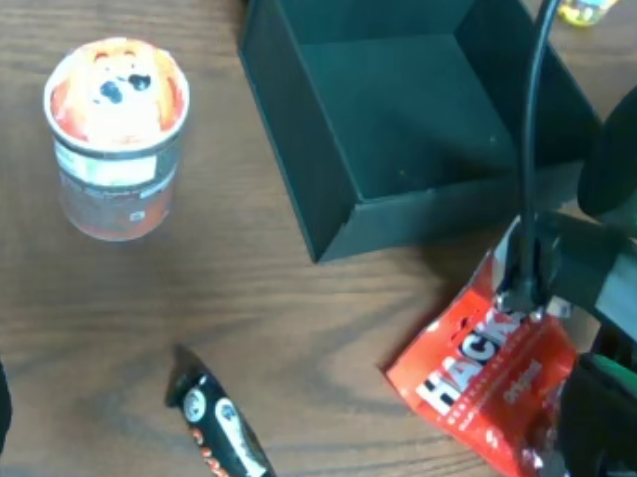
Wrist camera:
Operator: gap between jaw tips and the box at (389, 21)? Report lengths in cm. Just the number.
Robot: 42.6
Operator: If you want to line up with the container at (116, 88), is it a left or a right move?
Robot: left
Operator: tcp to the container at (116, 88) along the approach axis, how far
Report lengths in cm. Just the number.
Robot: 22.0
